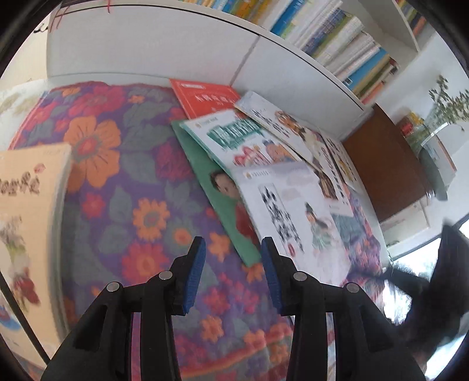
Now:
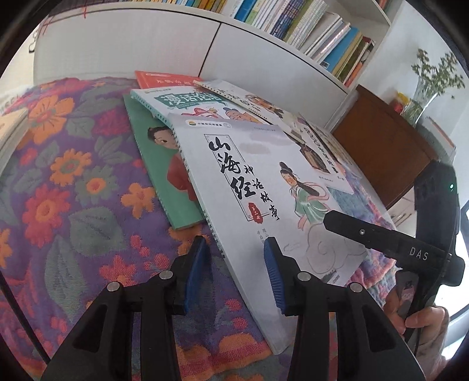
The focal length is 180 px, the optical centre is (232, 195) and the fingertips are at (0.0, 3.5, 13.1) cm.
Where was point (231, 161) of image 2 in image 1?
[277, 211]
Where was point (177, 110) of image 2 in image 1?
[230, 152]
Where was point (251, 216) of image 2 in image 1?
[289, 253]
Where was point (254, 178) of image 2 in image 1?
[291, 224]
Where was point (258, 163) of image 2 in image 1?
[292, 208]
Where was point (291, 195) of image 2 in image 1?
[311, 232]
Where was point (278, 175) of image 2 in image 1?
[304, 216]
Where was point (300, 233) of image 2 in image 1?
[314, 259]
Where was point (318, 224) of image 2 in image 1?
[324, 251]
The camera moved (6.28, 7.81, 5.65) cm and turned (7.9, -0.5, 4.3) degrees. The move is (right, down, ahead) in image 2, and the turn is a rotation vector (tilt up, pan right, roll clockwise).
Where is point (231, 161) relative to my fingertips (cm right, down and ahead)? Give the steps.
In image 1: (277, 211)
Lens distortion: small
With the camera's turn undone = (277, 211) rotated by (-7.9, 0.5, -4.3) degrees = (282, 233)
Shift in y = 233 - 161 = 72 px
Pixels from centre = 233 - 195 = 38 px
Depth = (focal length × move down - pixels from centre × move ahead) / shift = (180 × 7.81 - 38 × 5.65) / 72 = (1405.8 - 214.7) / 72 = 1191.1 / 72 = 16.5 cm
Right of the camera = (x - centre x) × depth / focal length = (231 - 232) × 16.5 / 180 = -0.1 cm
Down from the camera = (y - centre y) × depth / focal length = (161 - 195) × 16.5 / 180 = -3.1 cm
Offset = (right, down, depth) - fingertips = (-0.1, -3.1, 16.5) - (0.0, 3.5, 13.1) = (-0.1, -6.6, 3.4) cm
Between the fingers? no
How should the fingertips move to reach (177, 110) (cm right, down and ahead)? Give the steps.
In image 1: (230, 152)
Lens distortion: too large to triangulate
Depth by eye ≈ 19.7 cm
Right of the camera ≈ -6.8 cm
Down from the camera ≈ -10.5 cm
Offset = (right, down, depth) - fingertips = (-6.8, -10.5, 19.7) - (0.0, 3.5, 13.1) = (-6.8, -14.0, 6.6) cm
Between the fingers? no
